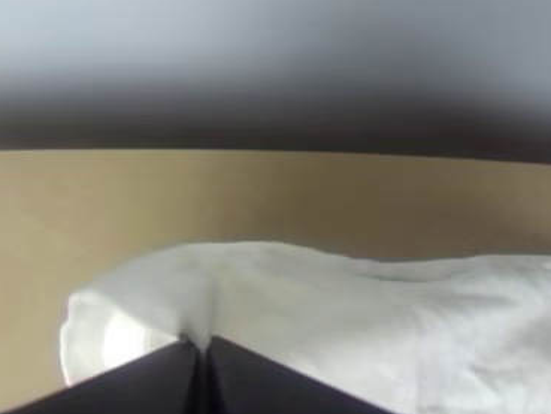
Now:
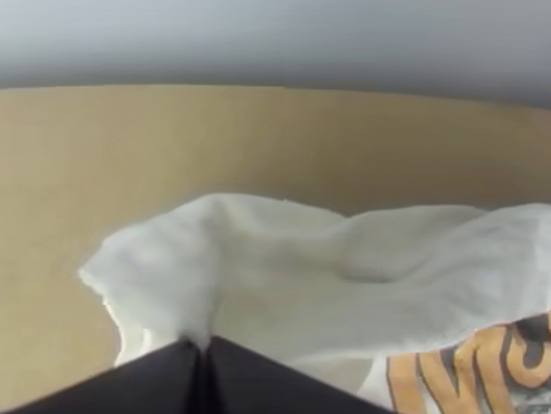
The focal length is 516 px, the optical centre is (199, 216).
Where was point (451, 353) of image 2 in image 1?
out of view
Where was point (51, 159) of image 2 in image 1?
[45, 275]
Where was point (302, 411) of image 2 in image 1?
on the gripper
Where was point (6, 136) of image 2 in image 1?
out of view
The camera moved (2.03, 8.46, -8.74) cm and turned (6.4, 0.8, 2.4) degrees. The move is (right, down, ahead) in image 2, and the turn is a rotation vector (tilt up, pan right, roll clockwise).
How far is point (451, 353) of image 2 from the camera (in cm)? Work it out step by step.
In image 1: out of view, so can't triangulate
Depth ≈ 23.5 cm
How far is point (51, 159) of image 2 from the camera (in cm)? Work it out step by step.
In image 1: (45, 275)
Lens distortion: too large to triangulate
Depth ≈ 29.2 cm
